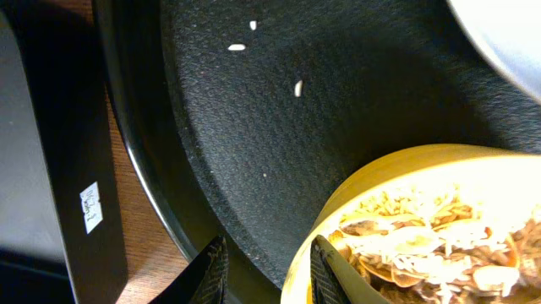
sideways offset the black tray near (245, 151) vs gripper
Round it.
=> Something like 1 centimeter left.
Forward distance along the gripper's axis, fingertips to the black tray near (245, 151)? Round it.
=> Around 5 centimeters forward.
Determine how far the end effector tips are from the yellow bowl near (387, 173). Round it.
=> Estimated at 5 centimeters.
